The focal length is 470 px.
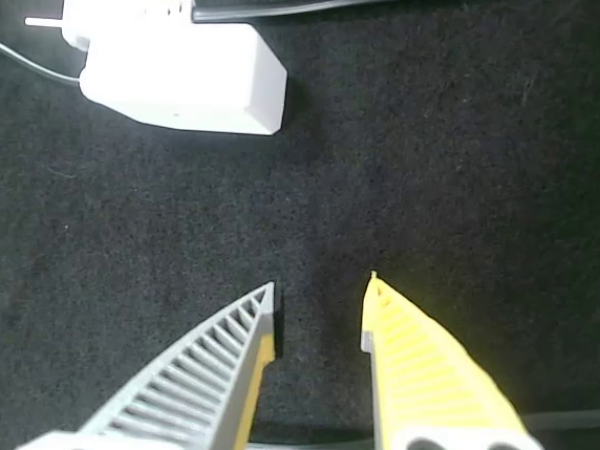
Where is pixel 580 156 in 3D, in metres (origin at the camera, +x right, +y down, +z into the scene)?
(0.088, -0.021, 0.147)

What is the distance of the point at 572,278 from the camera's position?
5.71 inches

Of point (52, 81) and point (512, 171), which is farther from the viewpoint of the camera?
point (52, 81)

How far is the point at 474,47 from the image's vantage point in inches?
6.27

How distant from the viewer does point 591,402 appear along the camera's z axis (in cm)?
14.0

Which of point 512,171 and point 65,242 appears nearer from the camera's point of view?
point 512,171

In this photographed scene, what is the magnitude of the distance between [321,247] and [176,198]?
0.205ft

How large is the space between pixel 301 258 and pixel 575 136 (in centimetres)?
9.8

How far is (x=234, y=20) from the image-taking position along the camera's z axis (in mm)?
185

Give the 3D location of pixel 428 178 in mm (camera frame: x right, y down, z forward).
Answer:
(44, -16, 161)

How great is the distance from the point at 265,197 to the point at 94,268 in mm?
80

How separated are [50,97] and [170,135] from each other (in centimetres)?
6.4

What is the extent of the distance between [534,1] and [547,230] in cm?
7.5

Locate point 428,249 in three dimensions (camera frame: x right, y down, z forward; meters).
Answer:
(0.043, 0.008, 0.159)

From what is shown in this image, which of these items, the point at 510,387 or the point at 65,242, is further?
the point at 65,242

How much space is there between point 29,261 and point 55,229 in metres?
0.019

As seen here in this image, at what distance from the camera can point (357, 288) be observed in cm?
16.5

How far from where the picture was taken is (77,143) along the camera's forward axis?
0.676 ft

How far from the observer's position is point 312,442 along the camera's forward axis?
166mm

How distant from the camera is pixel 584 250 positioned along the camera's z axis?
0.475ft

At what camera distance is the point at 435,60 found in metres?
0.163
